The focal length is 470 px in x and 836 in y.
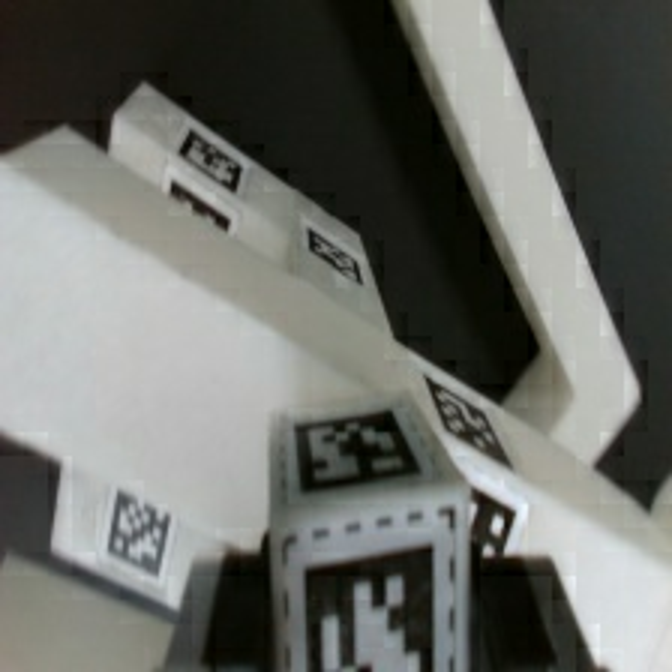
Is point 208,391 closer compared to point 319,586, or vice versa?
point 319,586

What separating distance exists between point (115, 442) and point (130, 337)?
15 millimetres

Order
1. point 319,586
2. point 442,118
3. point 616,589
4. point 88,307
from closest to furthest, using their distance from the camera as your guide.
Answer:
point 319,586, point 88,307, point 616,589, point 442,118

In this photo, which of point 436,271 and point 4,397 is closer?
point 4,397

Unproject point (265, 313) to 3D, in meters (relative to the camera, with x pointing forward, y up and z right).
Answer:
(0.109, 0.002, -0.017)

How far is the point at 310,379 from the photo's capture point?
10.8 centimetres

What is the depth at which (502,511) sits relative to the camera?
0.353 ft

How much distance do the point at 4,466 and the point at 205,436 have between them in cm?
15.2

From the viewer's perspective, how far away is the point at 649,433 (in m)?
0.231

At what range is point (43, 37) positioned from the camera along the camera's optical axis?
6.91 inches

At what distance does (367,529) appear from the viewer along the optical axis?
0.225 feet

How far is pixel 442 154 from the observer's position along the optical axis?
0.645ft

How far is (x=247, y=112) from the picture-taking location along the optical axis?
18.7 cm

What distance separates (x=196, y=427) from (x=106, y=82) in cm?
11.3

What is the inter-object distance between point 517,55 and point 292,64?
0.091m

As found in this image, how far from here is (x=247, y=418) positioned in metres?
0.108

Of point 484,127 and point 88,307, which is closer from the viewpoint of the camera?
point 88,307

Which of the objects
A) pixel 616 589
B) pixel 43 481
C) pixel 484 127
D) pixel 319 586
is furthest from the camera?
pixel 43 481

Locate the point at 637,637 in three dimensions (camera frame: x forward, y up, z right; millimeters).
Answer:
(136, -50, 85)

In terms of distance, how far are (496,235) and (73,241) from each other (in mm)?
149

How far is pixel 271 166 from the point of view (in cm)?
19.1

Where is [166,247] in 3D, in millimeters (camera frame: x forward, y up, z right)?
(105, 10, -39)

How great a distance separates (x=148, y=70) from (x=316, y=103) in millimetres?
64
